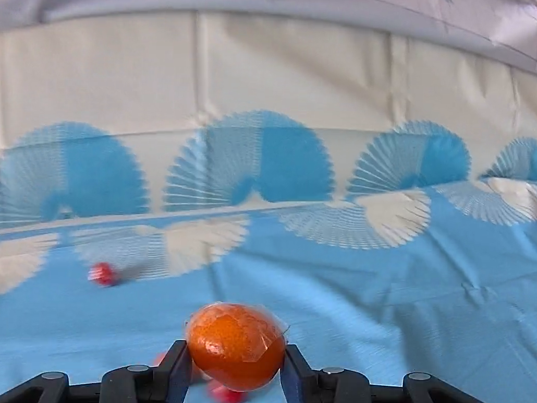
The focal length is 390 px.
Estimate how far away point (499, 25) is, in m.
0.531
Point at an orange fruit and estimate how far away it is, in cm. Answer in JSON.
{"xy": [235, 343], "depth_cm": 12.6}
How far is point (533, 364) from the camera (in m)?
0.316
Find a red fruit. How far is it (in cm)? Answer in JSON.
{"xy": [102, 272], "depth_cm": 46.8}
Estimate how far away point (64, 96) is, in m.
0.506
